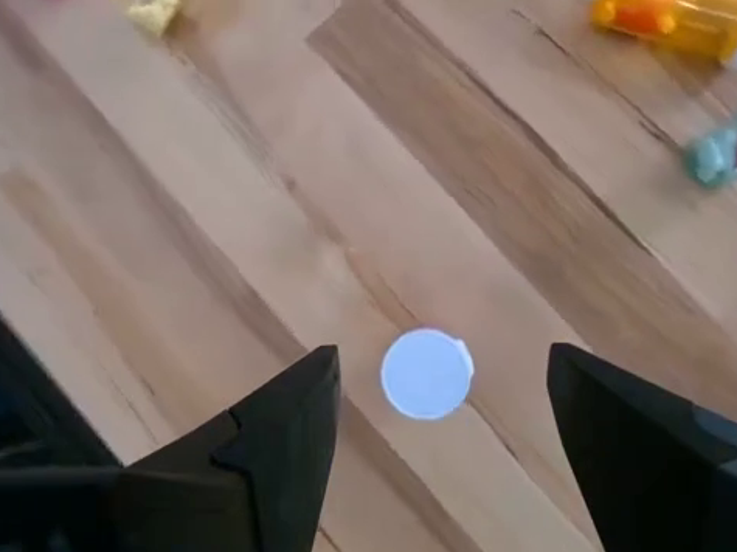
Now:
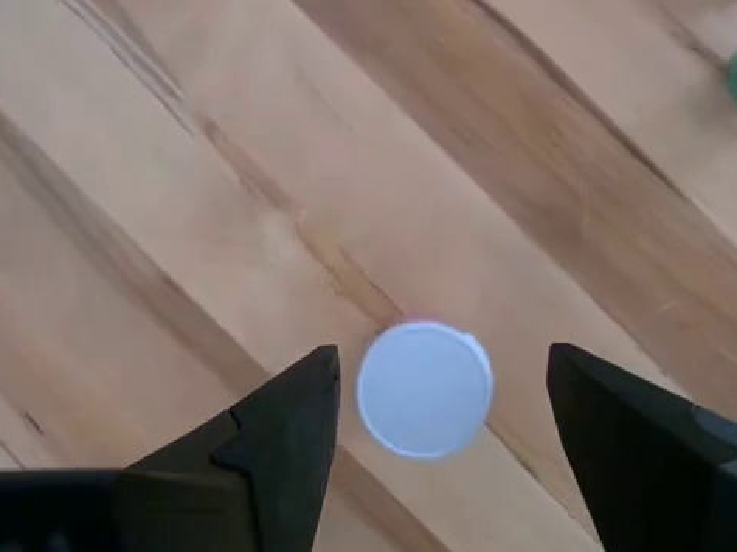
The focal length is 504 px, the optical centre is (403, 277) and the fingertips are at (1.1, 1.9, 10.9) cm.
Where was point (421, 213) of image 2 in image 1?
[439, 252]
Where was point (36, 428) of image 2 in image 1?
[152, 393]
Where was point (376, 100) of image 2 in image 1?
[411, 167]
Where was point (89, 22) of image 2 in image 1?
[207, 104]
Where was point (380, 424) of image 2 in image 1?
[397, 397]
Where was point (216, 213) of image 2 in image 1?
[289, 244]
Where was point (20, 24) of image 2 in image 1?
[160, 102]
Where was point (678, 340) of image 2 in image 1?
[638, 361]
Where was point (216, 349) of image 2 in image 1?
[283, 344]
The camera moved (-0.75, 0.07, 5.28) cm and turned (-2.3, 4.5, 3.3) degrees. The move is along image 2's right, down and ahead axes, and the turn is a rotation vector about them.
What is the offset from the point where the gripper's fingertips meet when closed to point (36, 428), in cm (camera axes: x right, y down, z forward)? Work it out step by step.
In image 1: (152, 393)
Lens distortion: small
Without the rotation = (152, 393) rotated by (2.3, -4.5, -3.3) degrees = (110, 392)
Parallax in x = 110 - 36 = 74 px
Pixels from centre = 110 - 403 = -293 px
Depth = (focal length × move right - pixels from centre × move ahead) / parallax = (504 × (-0.75) - (-293) × 5.28) / 74 = (-378 - (-1547.04)) / 74 = 1169.04 / 74 = 15.8 cm
Right of the camera ≈ -11.7 cm
Down from the camera ≈ 4.8 cm
From the fingertips = (right, down, depth) - fingertips = (-11.7, 4.8, 15.8) - (1.1, 1.9, 10.9) = (-12.8, 2.9, 4.9) cm
Would the fingertips close on that exact spot? no
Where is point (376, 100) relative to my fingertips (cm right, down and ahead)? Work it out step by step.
In image 1: (411, 167)
Lens distortion: small
Without the rotation = (411, 167) rotated by (2.3, -4.5, -3.3) degrees = (364, 146)
Parallax in y = 146 - 100 = 46 px
Pixels from centre = 146 - 277 = -131 px
Depth = (focal length × move down - pixels from centre × move ahead) / parallax = (504 × 0.07 - (-131) × 5.28) / 46 = (35.28 - (-691.68)) / 46 = 726.96 / 46 = 15.8 cm
Right of the camera = (x - centre x) × depth / focal length = (376 - 403) × 15.8 / 504 = -0.8 cm
Down from the camera = (y - centre y) × depth / focal length = (100 - 277) × 15.8 / 504 = -5.5 cm
From the fingertips = (right, down, depth) - fingertips = (-0.8, -5.5, 15.8) - (1.1, 1.9, 10.9) = (-1.9, -7.4, 4.9) cm
Would the fingertips close on that exact spot? no
